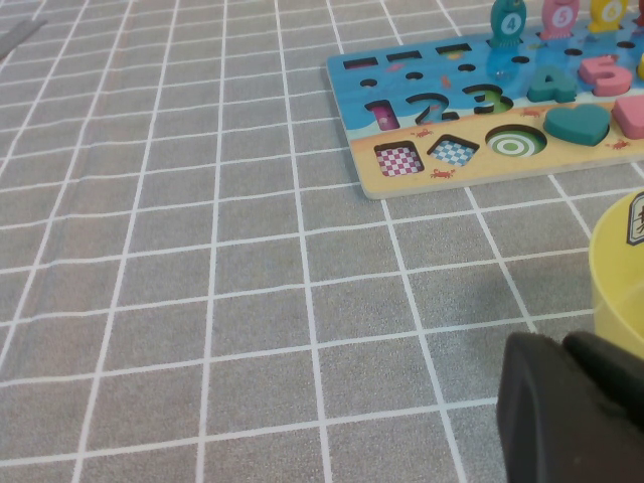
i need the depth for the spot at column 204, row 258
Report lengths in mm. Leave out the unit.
348
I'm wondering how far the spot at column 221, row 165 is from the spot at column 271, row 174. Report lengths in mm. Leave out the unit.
39
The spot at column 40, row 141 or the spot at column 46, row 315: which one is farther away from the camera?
spot at column 40, row 141
